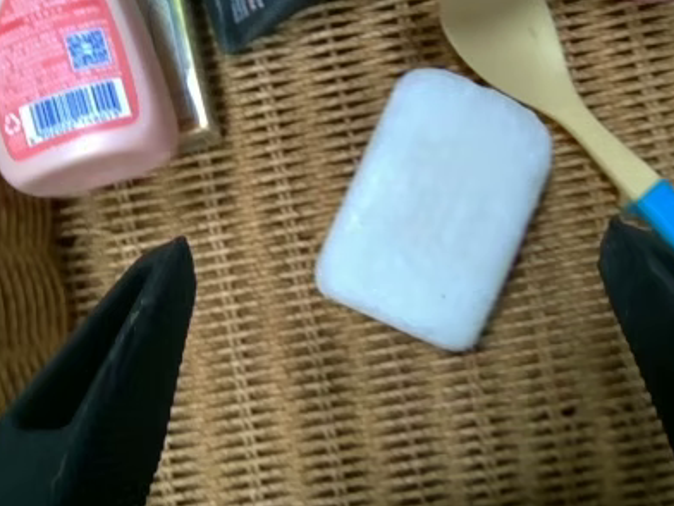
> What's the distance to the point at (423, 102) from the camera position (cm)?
18.0 centimetres from the camera.
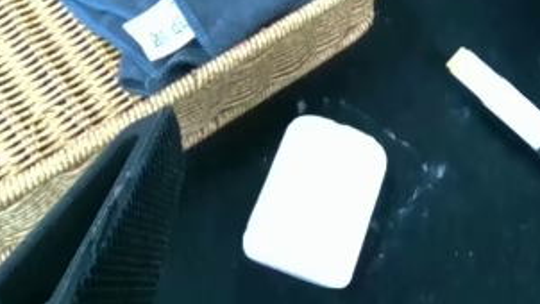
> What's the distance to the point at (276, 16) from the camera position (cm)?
30.6 centimetres from the camera.
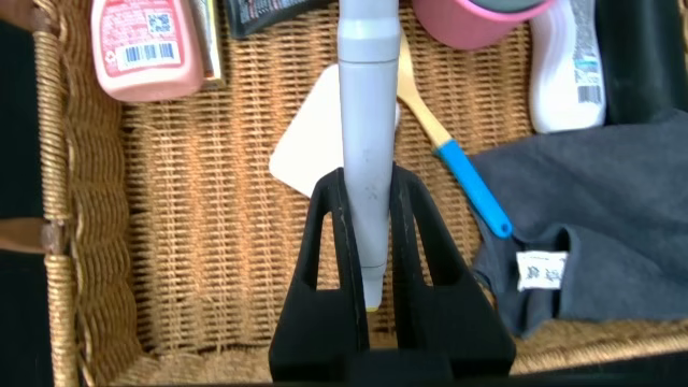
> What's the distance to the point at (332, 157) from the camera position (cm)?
21.5 centimetres from the camera.
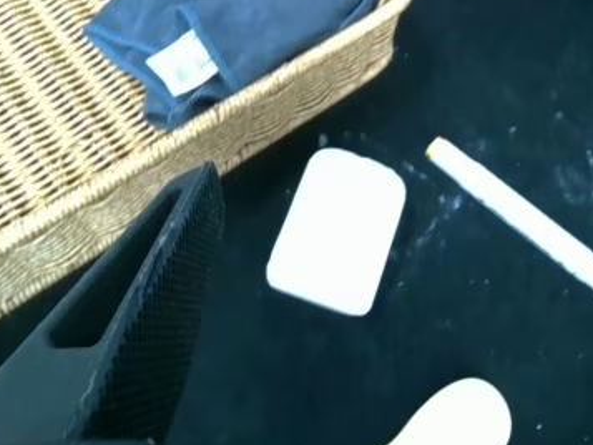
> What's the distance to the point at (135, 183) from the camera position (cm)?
26.8 centimetres from the camera.
